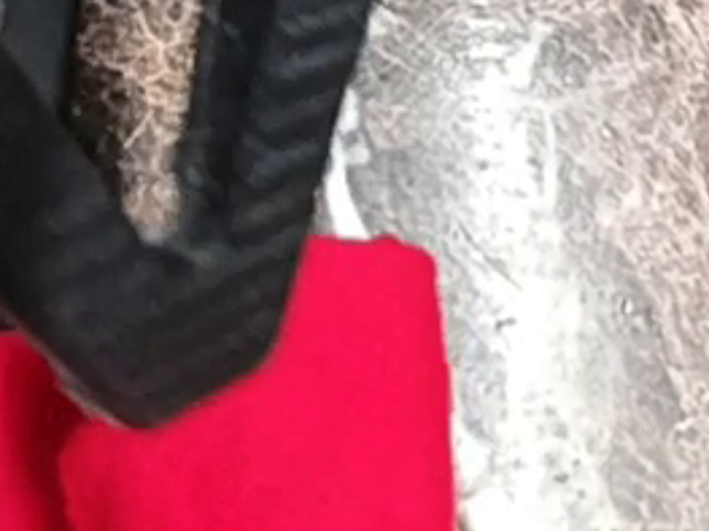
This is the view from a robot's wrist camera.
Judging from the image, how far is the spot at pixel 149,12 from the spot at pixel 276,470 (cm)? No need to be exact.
7
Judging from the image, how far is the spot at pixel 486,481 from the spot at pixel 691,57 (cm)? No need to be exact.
7
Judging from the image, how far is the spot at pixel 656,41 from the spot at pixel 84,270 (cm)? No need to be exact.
10
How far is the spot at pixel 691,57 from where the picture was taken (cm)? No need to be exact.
13
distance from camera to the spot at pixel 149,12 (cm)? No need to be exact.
12
